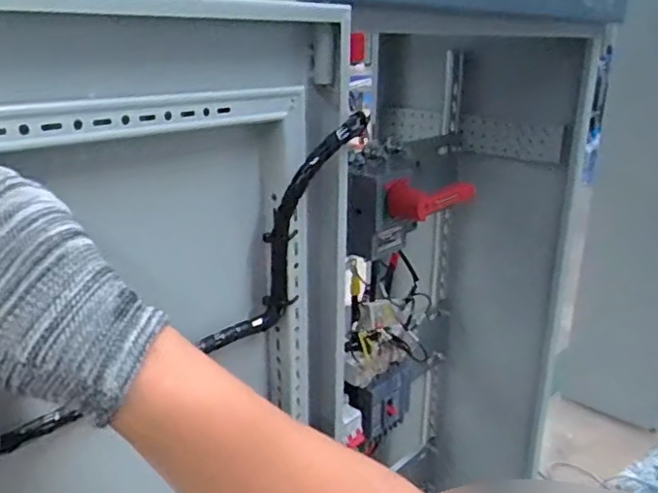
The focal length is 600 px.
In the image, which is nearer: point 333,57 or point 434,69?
point 333,57

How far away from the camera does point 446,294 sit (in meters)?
1.068

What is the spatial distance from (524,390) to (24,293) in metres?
1.009

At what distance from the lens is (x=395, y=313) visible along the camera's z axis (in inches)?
33.46

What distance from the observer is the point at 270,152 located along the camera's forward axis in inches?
15.68

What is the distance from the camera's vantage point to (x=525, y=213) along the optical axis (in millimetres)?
898

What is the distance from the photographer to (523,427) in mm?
1107

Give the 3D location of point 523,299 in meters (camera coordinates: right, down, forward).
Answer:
(0.320, 0.087, 0.982)

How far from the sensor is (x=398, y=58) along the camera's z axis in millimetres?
998

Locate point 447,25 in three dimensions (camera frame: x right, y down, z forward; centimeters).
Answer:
(17.5, -32.6, 88.2)

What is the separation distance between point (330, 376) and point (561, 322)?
238.7 cm

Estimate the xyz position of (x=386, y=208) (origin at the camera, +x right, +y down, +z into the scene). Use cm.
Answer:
(7.1, -4.7, 73.7)

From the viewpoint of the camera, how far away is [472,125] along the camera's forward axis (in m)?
0.944

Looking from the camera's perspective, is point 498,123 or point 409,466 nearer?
point 498,123

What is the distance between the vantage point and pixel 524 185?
2.901 feet

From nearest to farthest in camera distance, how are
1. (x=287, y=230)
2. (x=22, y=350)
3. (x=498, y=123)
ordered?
1. (x=22, y=350)
2. (x=287, y=230)
3. (x=498, y=123)

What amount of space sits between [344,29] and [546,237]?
0.599 metres

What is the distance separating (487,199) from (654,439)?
2.049 metres

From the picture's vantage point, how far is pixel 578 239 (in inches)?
85.31

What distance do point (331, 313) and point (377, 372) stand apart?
0.396m

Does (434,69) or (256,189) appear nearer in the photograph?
(256,189)

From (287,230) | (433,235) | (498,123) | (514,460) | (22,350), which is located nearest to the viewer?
(22,350)

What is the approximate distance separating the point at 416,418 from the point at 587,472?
1.456 metres
